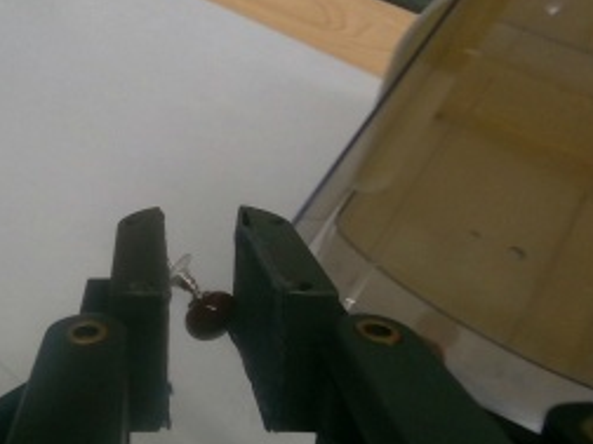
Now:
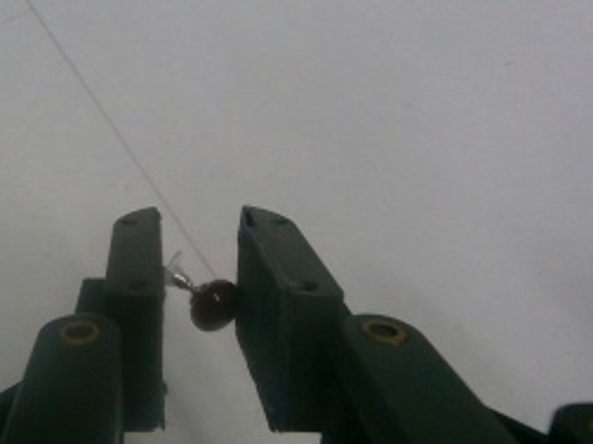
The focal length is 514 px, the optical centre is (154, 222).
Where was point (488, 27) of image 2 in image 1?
[71, 127]
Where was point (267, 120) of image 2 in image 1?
out of view
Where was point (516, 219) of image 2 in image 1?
[91, 227]
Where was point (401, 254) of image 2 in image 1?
[35, 264]
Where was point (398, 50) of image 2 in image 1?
[25, 154]
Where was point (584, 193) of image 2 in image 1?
[124, 203]
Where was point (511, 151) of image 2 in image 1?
[87, 192]
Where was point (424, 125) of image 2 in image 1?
[42, 192]
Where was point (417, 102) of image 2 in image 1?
[37, 180]
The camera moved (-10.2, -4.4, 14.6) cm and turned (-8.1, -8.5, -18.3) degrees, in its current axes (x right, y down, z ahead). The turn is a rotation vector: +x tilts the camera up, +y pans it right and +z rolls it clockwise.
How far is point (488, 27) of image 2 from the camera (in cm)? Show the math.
Same point in image 1: (71, 127)
Lens distortion: small
Corrected for the turn = (71, 127) rotated by (8.1, 8.5, 18.3) degrees = (192, 42)
Disparity in x = 192 - 488 = -296 px
Pixels from centre = 192 - 154 = 38 px
Depth = (focal length × move right - pixels from centre × move ahead) / disparity = (514 × (-10.2) - 38 × 14.6) / (-296) = (-5242.8 - 554.8) / (-296) = -5797.6 / (-296) = 19.6 cm
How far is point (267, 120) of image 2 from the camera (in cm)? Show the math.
Same point in image 1: out of view, so can't triangulate
Depth ≈ 18.5 cm
